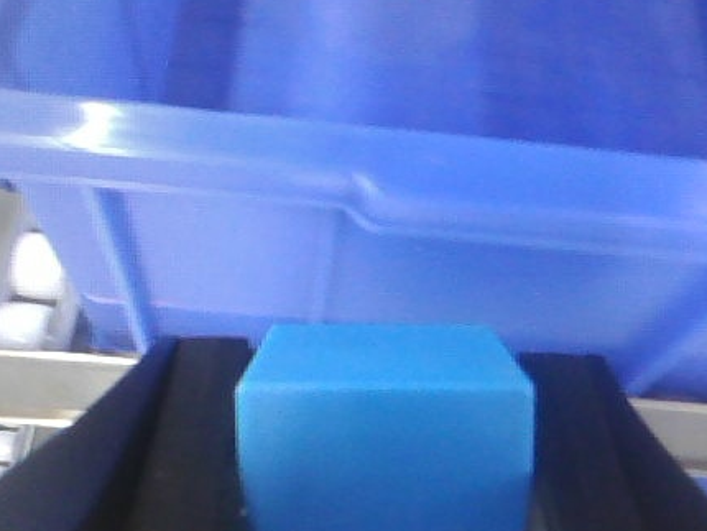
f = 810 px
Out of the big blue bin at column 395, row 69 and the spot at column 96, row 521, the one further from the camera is the big blue bin at column 395, row 69.
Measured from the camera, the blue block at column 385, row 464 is 9.5 cm away.
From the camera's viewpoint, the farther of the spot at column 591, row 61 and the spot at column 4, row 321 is the spot at column 591, row 61.
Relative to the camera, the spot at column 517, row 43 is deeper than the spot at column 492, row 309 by 18.3 cm.
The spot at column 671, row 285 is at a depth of 24.2 cm.
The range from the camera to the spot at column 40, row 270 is 37.8 cm.
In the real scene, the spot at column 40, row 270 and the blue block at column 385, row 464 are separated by 32.1 cm, point to point.
